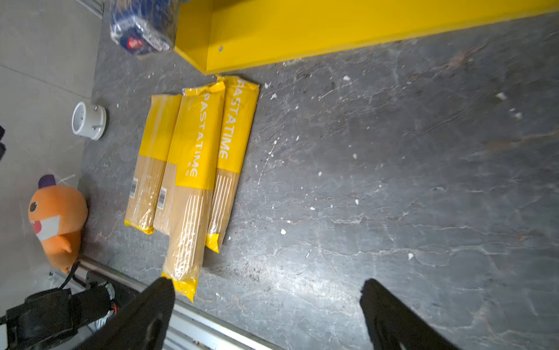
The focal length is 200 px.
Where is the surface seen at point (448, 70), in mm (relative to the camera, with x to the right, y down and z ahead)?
(211, -114, 229)

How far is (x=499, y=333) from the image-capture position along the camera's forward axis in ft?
0.632

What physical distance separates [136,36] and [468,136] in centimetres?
36.9

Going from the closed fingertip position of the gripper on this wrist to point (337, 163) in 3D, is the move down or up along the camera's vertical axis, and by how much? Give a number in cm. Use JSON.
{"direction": "up", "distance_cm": 6.5}

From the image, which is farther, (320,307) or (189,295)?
(189,295)

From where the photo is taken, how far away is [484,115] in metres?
0.212

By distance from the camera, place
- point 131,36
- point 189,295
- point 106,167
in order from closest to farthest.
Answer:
point 131,36
point 189,295
point 106,167

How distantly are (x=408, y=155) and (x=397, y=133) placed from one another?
28 mm

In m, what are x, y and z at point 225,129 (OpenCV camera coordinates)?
(-0.069, -0.070, 0.319)

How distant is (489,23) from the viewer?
0.713 ft

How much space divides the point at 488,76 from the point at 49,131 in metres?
0.949

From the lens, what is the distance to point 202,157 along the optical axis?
11.75 inches

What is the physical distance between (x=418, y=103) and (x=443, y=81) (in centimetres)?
3.3

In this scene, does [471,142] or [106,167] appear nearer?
[471,142]

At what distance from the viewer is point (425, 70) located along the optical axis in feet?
0.780

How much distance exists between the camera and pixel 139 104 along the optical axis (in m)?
0.475

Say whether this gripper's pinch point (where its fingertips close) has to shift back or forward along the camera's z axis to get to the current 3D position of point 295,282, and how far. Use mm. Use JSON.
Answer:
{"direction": "forward", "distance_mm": 185}

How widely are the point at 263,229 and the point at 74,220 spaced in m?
0.500

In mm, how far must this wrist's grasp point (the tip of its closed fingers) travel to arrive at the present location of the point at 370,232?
201

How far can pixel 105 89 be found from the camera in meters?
0.550

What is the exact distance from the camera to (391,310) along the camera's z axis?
0.239ft

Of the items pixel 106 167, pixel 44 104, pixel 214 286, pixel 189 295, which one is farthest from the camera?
pixel 44 104

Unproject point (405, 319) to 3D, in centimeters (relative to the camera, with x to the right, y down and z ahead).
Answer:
(4.7, 4.6, 6.7)

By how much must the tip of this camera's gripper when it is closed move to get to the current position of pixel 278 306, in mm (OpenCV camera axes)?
(16, 130, 193)

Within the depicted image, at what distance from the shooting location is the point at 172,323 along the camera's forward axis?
366 mm

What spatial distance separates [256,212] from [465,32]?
335mm

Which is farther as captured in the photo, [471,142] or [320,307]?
[320,307]
